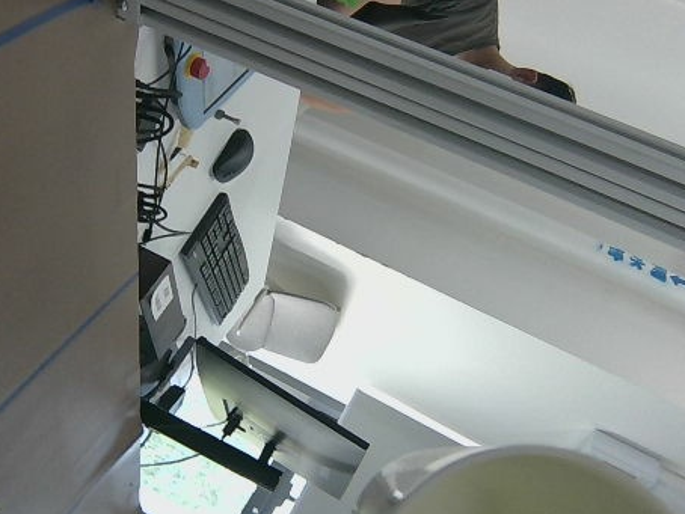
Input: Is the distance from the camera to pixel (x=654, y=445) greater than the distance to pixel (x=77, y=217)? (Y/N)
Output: Y.
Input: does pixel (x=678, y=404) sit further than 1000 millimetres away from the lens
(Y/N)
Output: Y.
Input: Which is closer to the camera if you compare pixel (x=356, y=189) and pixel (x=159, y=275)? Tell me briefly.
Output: Looks like pixel (x=159, y=275).
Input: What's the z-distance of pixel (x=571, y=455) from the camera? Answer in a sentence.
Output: The depth is 193 millimetres.
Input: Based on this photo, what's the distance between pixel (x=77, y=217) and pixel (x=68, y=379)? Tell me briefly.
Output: Close to 241 millimetres.
